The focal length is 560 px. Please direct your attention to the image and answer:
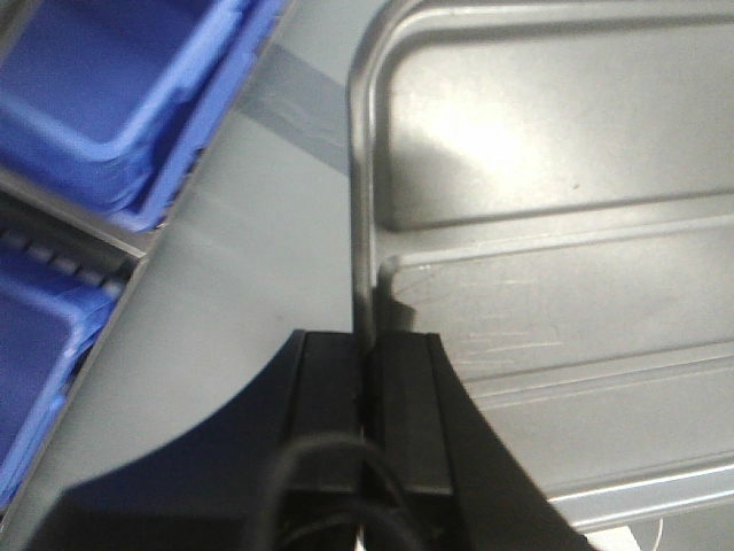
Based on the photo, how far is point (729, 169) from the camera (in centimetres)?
13.9

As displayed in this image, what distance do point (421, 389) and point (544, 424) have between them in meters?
0.090

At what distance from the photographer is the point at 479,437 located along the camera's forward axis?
3.06 inches

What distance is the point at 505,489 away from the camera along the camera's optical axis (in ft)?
0.218

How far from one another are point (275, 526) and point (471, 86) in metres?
0.093

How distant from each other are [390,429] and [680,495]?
152 mm

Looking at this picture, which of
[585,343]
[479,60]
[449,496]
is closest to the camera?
[449,496]

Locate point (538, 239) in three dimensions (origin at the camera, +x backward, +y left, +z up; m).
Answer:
(-0.136, -0.044, 0.002)

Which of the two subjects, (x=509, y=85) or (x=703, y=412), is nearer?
(x=509, y=85)

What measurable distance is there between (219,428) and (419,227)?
6.8 cm

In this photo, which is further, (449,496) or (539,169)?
(539,169)

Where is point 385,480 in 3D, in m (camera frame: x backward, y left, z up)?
(-0.070, -0.004, -0.028)

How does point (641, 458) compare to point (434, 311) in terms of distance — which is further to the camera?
point (641, 458)

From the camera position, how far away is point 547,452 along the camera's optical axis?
16.7 centimetres

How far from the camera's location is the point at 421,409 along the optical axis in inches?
3.28

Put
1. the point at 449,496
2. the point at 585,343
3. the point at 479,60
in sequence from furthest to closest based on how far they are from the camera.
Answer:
the point at 585,343 > the point at 479,60 > the point at 449,496

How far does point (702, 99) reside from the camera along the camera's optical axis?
0.133 metres

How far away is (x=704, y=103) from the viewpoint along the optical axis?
0.436 feet

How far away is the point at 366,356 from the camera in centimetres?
10.5

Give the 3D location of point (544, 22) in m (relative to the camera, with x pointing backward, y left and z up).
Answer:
(-0.117, -0.039, 0.047)

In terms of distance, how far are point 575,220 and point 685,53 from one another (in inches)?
1.72

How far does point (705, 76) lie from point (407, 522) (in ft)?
0.399

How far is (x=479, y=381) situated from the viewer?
0.487 ft
